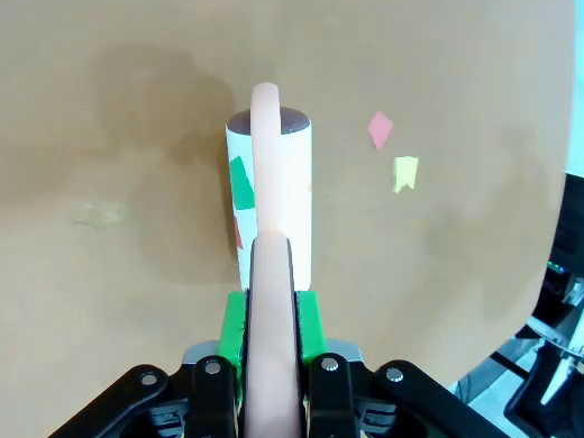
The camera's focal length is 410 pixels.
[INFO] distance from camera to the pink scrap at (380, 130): 28.2 centimetres
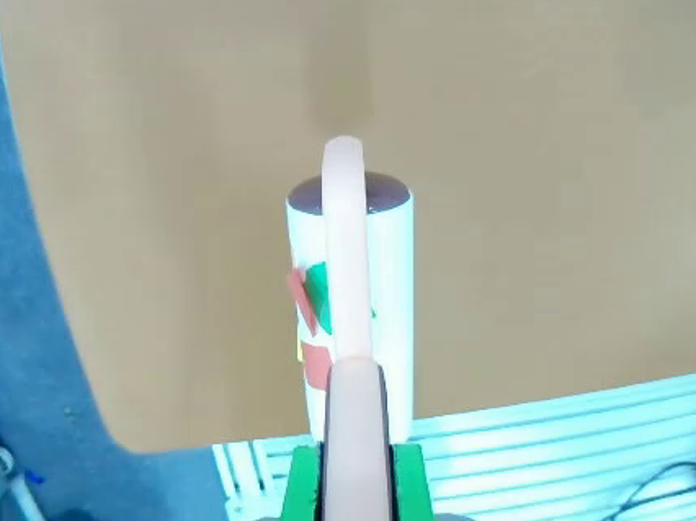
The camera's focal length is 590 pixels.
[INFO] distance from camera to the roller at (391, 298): 18.8 centimetres
